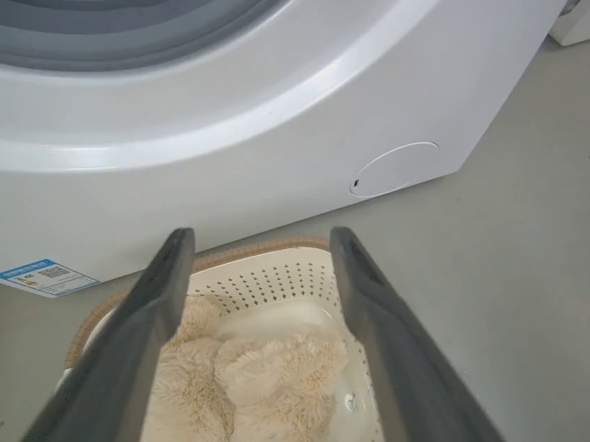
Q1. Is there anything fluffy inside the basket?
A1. Yes, there is.

Q2. From the camera, how far is the basket near (x=274, y=275)? Report lengths in cm. Roughly is fine. Use a full sentence.
A2. The z-distance from the camera to the basket near (x=274, y=275) is 37 centimeters.

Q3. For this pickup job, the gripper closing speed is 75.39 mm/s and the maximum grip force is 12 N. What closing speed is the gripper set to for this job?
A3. The gripper closing speed is set to 75.39 mm/s.

Q4. Work out how far the plush toy near (x=253, y=387) is from the camera's viewpoint. Report lengths in cm. Roughly is fine. Use a full sentence.
A4. The distance from the camera to the plush toy near (x=253, y=387) is 30 centimeters.

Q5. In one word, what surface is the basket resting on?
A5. Floor

Q6. Please estimate how far the basket near (x=274, y=275) lies from the plush toy near (x=253, y=387). Report lengths in cm. Roughly is fine. Use a full sentence.
A6. Measured point to point, the basket near (x=274, y=275) and the plush toy near (x=253, y=387) are 12 centimeters apart.

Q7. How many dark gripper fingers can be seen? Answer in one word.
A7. Two

Q8. Which of these is closer to the viewer: the spot at pixel (x=563, y=317) or the spot at pixel (x=239, y=159)? Use a full sentence.
A8. Checking the spot at pixel (x=563, y=317) against the spot at pixel (x=239, y=159), the one with less depth is the spot at pixel (x=239, y=159).

